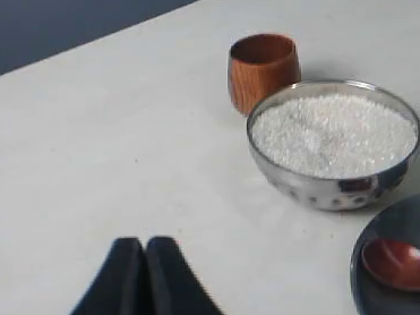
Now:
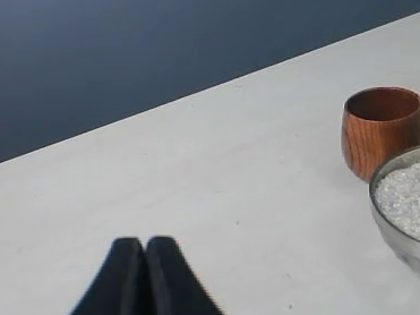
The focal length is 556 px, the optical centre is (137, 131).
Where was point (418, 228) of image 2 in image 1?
[284, 157]
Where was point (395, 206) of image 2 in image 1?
[267, 140]
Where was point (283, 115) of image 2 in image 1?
[179, 59]
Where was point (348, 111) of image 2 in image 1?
[232, 56]
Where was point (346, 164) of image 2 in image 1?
[232, 104]
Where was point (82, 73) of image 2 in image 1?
out of view
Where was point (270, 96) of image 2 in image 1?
[167, 42]
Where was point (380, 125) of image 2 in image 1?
[259, 68]
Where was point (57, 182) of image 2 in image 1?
out of view
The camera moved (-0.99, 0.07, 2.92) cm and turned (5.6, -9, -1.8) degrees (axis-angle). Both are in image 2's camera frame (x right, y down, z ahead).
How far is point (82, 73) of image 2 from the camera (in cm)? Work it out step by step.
In image 1: out of view, so can't triangulate
Estimated depth ≈ 104.5 cm
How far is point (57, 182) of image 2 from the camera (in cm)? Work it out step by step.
In image 1: out of view, so can't triangulate
Estimated depth ≈ 69.3 cm
